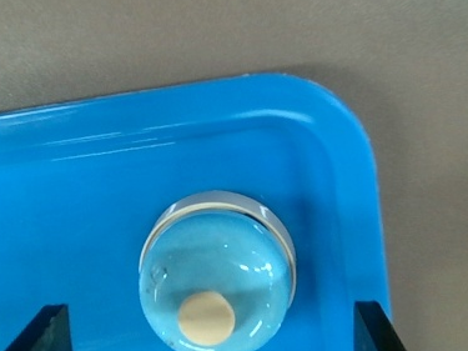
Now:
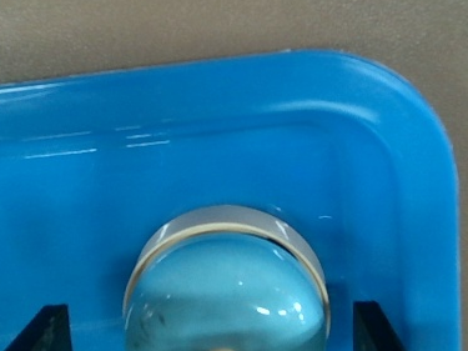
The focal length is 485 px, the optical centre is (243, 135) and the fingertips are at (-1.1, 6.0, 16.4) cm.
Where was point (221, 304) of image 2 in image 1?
[209, 260]
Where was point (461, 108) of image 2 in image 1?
[390, 111]
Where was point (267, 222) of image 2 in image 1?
[248, 204]
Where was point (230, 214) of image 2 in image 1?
[218, 196]
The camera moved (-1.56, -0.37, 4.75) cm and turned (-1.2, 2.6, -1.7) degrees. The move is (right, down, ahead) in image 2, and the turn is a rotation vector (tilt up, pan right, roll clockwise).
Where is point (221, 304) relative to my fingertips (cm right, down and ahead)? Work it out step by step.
Same point in image 1: (209, 260)
Lens distortion: small
Without the rotation = (209, 260) rotated by (1.2, -2.6, 1.7) degrees = (183, 248)
Disparity in y = 248 − 304 = -56 px
Pixels from centre = 248 − 135 = 113 px
Depth = (focal length × move down − pixels from centre × move ahead) ÷ disparity = (485 × (-0.37) − 113 × 4.75) ÷ (-56) = (-179.45 − 536.75) ÷ (-56) = -716.2 ÷ (-56) = 12.8 cm
Right of the camera = (x − centre x) × depth ÷ focal length = (221 − 243) × 12.8 ÷ 485 = -0.6 cm
Down from the camera = (y − centre y) × depth ÷ focal length = (304 − 135) × 12.8 ÷ 485 = 4.5 cm
Offset = (right, down, depth) − fingertips = (-0.6, 4.5, 12.8) − (-1.1, 6.0, 16.4) = (0.5, -1.5, -3.6) cm
Between the fingers? no
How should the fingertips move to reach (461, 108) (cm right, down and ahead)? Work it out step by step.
Same point in image 1: (390, 111)
Lens distortion: small
Without the rotation = (390, 111) rotated by (1.2, -2.6, 1.7) degrees = (367, 105)
Disparity in x = 367 − 461 = -94 px
Pixels from centre = 367 − 243 = 124 px
Depth = (focal length × move right − pixels from centre × move ahead) ÷ disparity = (485 × (-1.56) − 124 × 4.75) ÷ (-94) = (-756.6 − 589) ÷ (-94) = -1345.6 ÷ (-94) = 14.3 cm
Right of the camera = (x − centre x) × depth ÷ focal length = (461 − 243) × 14.3 ÷ 485 = 6.4 cm
Down from the camera = (y − centre y) × depth ÷ focal length = (108 − 135) × 14.3 ÷ 485 = -0.8 cm
Offset = (right, down, depth) − fingertips = (6.4, -0.8, 14.3) − (-1.1, 6.0, 16.4) = (7.5, -6.8, -2.1) cm
Between the fingers? no
